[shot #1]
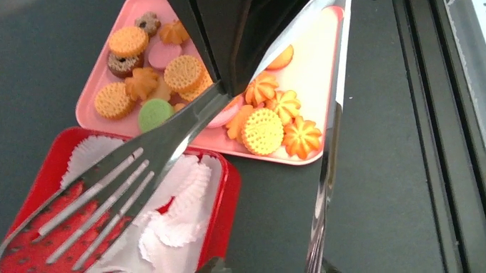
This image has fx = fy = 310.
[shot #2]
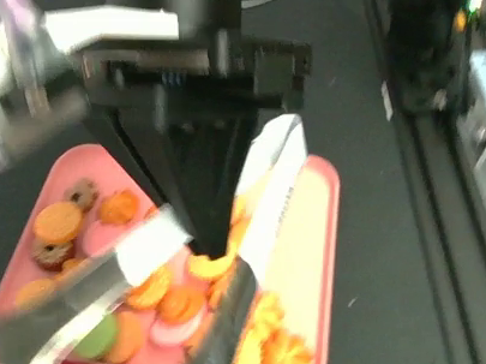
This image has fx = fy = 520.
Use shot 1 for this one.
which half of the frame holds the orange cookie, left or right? left
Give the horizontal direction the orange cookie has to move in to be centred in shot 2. right
